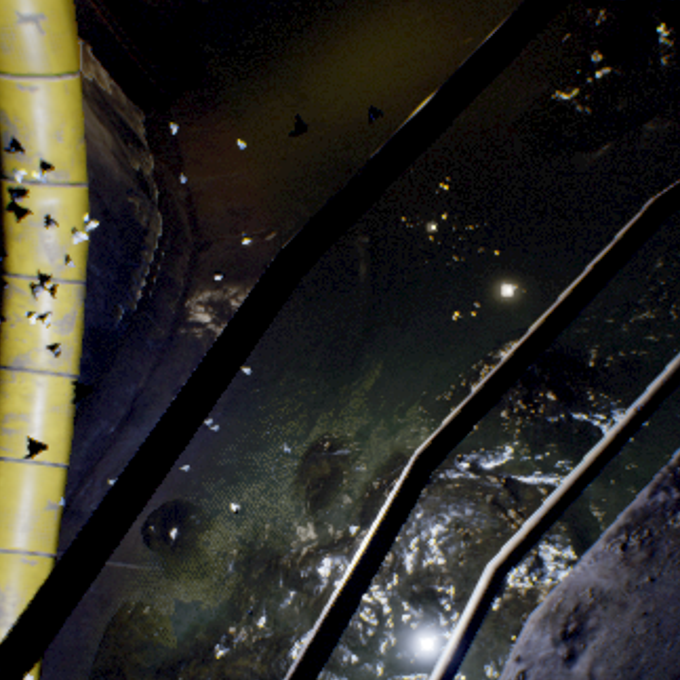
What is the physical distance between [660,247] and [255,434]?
2342 mm

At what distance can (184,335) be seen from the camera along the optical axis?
14.8 feet

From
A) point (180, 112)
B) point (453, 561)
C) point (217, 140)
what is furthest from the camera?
point (180, 112)

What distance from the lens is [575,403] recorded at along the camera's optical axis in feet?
9.93

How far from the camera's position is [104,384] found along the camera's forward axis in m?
4.09

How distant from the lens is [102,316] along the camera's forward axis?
4.26 meters

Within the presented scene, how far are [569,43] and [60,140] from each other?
3.50m

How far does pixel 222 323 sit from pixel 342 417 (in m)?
1.23

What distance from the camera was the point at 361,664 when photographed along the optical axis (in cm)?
261

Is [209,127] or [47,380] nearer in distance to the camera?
[47,380]

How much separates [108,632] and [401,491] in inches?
110

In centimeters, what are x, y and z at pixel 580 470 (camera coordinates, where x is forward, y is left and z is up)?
(161, -55, -31)

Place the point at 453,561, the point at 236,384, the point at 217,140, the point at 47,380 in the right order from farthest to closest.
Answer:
the point at 217,140 > the point at 236,384 > the point at 47,380 > the point at 453,561

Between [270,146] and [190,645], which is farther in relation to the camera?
[270,146]

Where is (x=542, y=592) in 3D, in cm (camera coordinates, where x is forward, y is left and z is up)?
(247, -75, -94)

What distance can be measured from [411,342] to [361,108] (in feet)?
10.6

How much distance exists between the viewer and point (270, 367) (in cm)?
430

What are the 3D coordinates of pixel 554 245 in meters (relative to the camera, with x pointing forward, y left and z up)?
(4.14, -1.20, 0.50)

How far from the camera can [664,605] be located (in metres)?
1.58

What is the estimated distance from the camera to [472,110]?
5598mm

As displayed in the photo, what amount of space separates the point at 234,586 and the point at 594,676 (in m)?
2.04

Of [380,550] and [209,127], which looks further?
[209,127]

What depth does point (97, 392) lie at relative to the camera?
4047 millimetres
